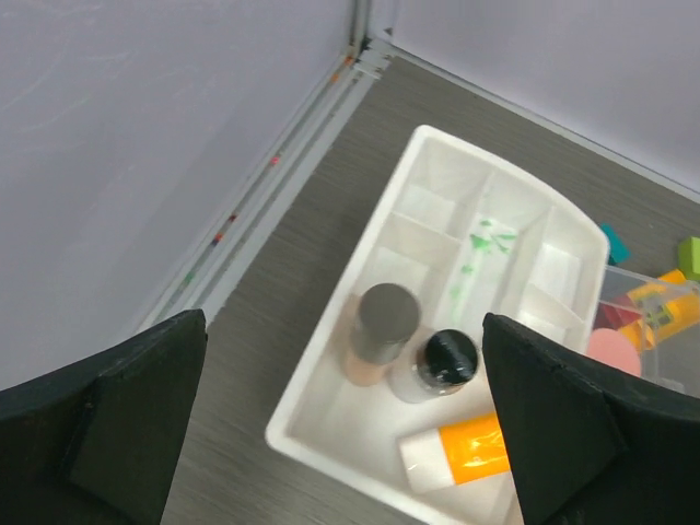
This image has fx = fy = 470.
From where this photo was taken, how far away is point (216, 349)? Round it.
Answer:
~52 centimetres
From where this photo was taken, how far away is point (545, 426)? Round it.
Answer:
~10 centimetres
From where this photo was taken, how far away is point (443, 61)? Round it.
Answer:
~71 centimetres
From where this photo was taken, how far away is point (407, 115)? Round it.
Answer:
~67 centimetres
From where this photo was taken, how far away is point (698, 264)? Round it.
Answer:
~59 centimetres
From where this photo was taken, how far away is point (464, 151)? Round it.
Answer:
~33 centimetres
